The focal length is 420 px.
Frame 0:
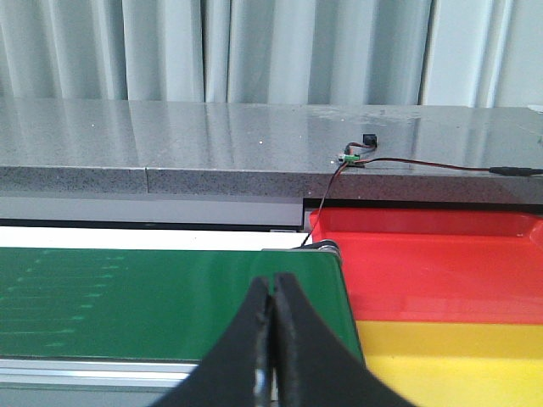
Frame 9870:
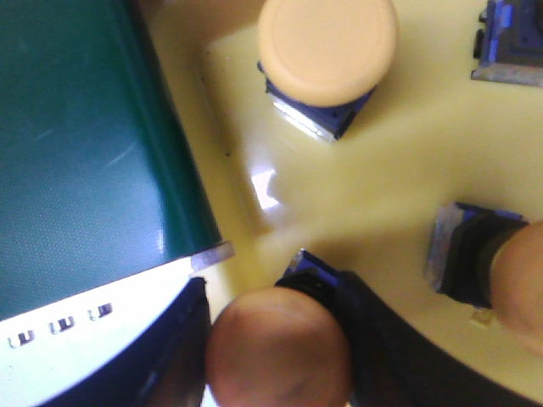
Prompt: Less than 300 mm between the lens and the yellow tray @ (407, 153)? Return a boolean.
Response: true

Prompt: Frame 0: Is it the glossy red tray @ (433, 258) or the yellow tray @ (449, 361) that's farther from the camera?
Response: the glossy red tray

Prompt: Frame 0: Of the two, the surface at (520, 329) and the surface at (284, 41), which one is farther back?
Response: the surface at (284, 41)

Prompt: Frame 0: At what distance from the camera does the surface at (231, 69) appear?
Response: roughly 1106 mm

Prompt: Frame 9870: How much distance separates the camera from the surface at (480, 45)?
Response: roughly 171 mm

